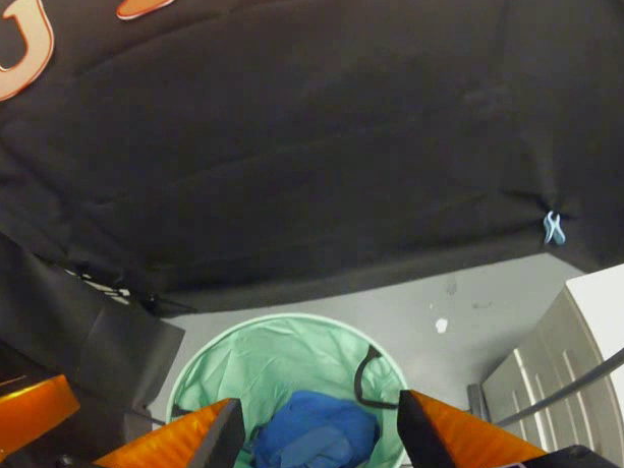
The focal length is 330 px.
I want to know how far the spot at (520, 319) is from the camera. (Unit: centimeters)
80.3
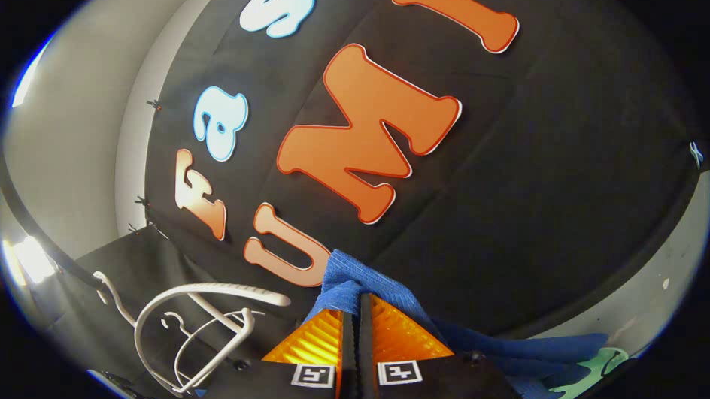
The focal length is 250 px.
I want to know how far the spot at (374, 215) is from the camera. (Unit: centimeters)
53.7
